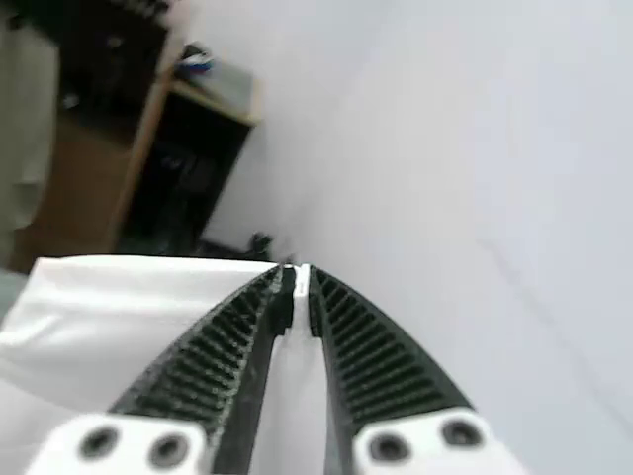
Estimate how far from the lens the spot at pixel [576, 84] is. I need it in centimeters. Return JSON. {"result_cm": 57.9}
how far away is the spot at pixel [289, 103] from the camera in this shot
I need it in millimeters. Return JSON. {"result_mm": 1553}
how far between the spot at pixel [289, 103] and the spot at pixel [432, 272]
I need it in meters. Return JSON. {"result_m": 0.968}
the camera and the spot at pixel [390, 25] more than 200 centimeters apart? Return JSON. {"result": false}
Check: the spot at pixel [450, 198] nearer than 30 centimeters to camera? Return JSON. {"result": false}
